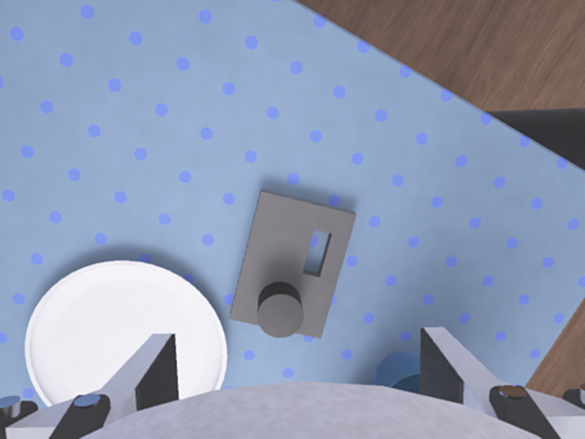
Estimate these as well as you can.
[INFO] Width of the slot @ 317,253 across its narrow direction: 1.3 centimetres
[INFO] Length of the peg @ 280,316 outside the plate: 2.5 centimetres
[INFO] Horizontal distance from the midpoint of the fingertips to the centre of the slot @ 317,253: 3.8 centimetres
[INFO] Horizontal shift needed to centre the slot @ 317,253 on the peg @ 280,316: 4.4 centimetres
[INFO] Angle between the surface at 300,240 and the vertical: 90 deg
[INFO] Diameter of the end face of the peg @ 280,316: 3.1 centimetres
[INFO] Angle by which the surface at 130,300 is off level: 0 deg
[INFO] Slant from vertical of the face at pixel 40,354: 64 deg
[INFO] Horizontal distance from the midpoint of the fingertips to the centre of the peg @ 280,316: 6.1 centimetres
